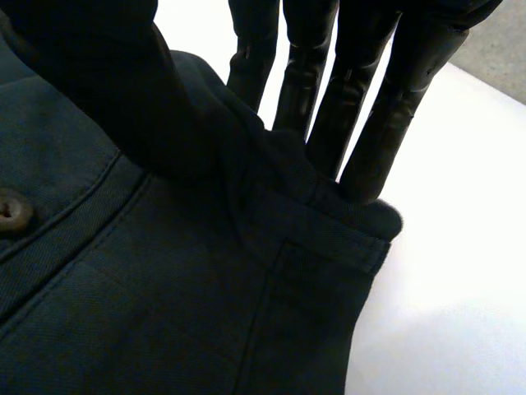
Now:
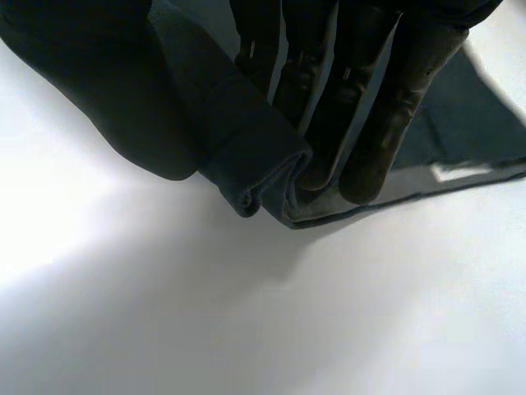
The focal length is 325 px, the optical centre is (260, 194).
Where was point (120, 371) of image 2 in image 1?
out of view
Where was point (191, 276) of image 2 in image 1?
out of view
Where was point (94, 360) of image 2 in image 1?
out of view
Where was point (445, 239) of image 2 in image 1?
out of view
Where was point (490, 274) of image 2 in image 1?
out of view
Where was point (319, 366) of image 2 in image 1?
out of view
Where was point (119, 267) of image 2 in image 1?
out of view
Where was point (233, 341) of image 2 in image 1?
out of view
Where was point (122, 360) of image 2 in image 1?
out of view
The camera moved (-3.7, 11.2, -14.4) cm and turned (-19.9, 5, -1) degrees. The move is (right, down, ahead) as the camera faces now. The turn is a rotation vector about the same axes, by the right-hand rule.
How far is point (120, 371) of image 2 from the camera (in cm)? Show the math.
In image 1: out of view, so can't triangulate
Depth by eye ≈ 15.0 cm
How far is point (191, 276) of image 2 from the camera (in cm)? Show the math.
In image 1: out of view, so can't triangulate
Depth by eye ≈ 17.1 cm
